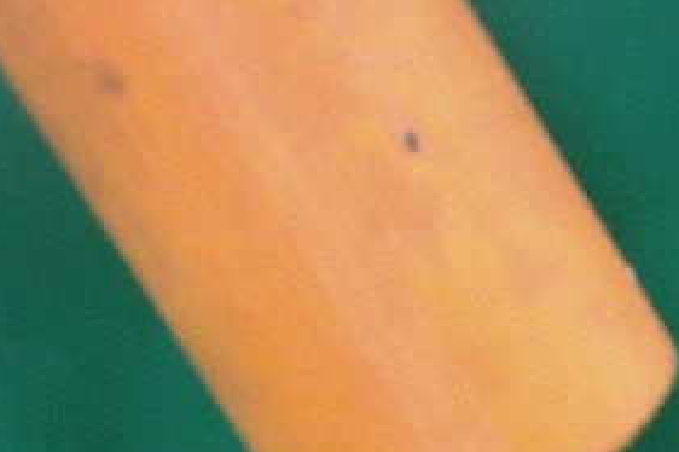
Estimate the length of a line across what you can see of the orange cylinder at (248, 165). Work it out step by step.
Physical size ≈ 4.4 cm
Opposite edges: (119, 248), (477, 20)
Apparent size = √((477 − 119)² + (248 − 20)²) = 424 px
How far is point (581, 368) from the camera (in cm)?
11.1
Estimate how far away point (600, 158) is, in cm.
13.8
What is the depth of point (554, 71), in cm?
13.7
